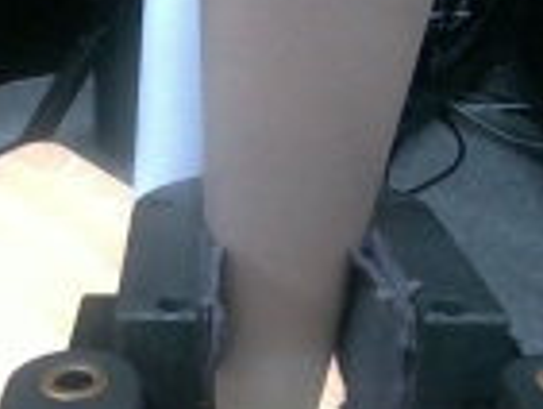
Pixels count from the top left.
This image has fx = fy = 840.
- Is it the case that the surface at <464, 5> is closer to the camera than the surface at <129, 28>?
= no
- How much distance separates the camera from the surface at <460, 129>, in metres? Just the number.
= 1.975
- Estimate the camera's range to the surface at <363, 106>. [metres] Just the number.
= 0.077
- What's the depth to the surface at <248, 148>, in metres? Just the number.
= 0.080
